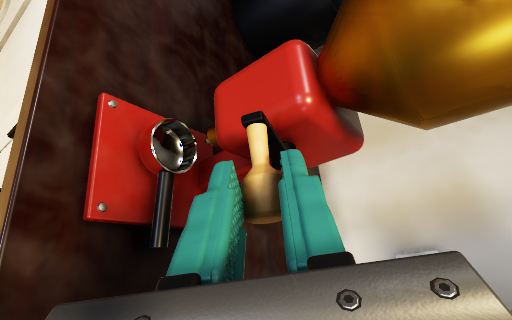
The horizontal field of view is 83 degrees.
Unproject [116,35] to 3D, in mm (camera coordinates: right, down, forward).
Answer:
(-178, -159, 368)

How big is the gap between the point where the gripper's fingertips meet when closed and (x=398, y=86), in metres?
0.091

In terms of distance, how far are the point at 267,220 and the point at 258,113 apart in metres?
0.060

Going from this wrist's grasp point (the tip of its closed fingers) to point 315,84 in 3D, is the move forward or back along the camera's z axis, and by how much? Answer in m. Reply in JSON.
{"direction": "forward", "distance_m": 0.051}

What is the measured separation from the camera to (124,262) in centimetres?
28.6

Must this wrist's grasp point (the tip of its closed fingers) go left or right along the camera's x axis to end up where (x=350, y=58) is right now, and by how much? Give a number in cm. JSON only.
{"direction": "right", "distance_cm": 5.5}

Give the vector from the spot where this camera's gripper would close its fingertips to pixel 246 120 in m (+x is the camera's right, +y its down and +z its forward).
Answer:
(-0.008, -0.032, 0.013)

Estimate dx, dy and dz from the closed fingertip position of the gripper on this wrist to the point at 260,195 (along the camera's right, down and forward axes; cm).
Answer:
(-0.1, 0.8, -1.0)

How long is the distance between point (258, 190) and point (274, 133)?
0.052 metres

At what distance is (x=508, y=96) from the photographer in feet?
0.500

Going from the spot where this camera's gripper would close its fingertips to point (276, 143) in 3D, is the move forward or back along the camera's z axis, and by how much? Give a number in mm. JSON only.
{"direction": "forward", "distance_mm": 40}

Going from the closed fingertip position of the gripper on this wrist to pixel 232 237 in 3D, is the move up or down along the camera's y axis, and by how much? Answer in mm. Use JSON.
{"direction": "down", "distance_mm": 21}

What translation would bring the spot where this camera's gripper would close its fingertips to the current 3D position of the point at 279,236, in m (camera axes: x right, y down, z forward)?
(0.039, 0.128, 0.366)

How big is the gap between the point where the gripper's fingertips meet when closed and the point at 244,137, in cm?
8.1

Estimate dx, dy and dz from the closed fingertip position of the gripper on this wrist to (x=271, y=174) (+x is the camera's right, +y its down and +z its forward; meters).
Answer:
(0.005, -0.002, -0.005)

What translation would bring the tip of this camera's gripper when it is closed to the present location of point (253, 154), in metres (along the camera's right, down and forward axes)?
(-0.004, -0.013, 0.008)

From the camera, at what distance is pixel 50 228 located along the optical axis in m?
0.246

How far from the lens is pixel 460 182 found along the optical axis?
0.575 m

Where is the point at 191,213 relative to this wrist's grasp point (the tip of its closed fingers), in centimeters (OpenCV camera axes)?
(-2.8, 1.1, -4.2)
